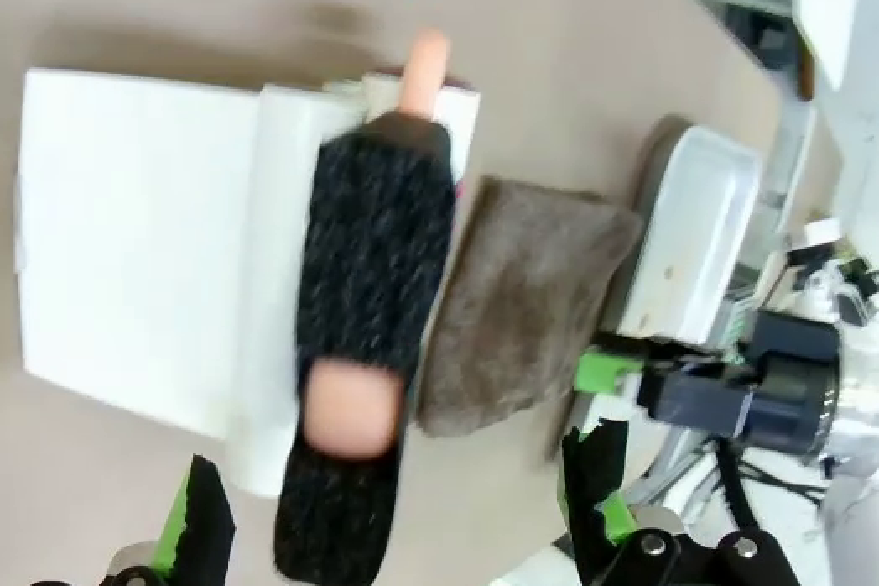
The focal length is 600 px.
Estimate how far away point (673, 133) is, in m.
0.451
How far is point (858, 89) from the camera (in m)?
2.506
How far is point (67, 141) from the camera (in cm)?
15.5
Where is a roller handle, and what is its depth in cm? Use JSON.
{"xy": [423, 74], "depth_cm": 17.6}
